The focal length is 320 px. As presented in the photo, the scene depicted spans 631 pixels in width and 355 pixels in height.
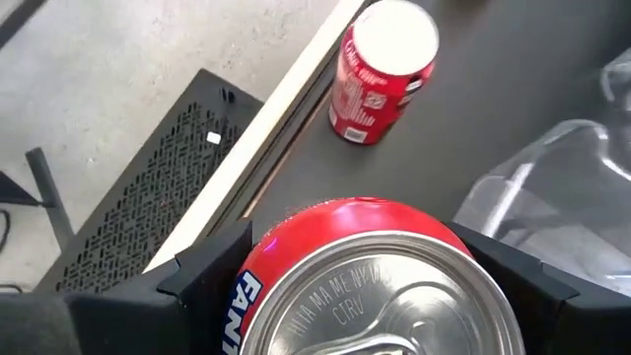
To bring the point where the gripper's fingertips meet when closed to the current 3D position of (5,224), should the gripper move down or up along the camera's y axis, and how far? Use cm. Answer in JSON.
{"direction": "down", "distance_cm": 12.6}

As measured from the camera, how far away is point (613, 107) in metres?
0.34

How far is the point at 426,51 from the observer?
20.2 cm

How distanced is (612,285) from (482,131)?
0.621 feet

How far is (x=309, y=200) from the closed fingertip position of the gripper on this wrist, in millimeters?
193

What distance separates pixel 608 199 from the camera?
322mm

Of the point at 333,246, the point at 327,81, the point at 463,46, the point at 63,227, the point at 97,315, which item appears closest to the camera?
the point at 97,315

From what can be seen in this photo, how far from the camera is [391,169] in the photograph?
0.32 m

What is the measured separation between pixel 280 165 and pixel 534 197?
0.26 meters

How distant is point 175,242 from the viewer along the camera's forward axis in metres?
0.28

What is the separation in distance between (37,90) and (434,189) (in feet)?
4.67

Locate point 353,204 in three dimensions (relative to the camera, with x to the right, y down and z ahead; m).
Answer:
(0.008, 0.006, 0.074)

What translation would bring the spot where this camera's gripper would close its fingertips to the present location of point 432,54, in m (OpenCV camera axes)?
(0.062, -0.099, 0.093)

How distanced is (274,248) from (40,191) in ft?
4.48

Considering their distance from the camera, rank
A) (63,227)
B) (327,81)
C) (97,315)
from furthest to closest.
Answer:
1. (63,227)
2. (327,81)
3. (97,315)

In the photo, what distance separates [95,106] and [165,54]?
0.31 metres

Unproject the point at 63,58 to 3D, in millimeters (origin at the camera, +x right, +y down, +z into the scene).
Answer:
(-936, -446, 1158)

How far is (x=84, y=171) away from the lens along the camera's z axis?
1.08 m

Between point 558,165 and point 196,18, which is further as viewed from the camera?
point 196,18

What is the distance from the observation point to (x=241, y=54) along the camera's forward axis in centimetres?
120.5

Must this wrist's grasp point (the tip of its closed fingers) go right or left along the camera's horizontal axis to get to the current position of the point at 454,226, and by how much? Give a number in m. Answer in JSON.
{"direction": "right", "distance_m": 0.033}

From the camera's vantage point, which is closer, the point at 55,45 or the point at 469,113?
the point at 469,113

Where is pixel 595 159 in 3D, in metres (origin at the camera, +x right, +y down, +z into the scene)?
(0.291, -0.022, 0.332)

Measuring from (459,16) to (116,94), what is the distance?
1.19 metres

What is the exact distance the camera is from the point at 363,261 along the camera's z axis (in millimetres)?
61

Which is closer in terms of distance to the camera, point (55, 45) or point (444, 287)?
point (444, 287)

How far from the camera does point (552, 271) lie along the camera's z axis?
0.07 metres
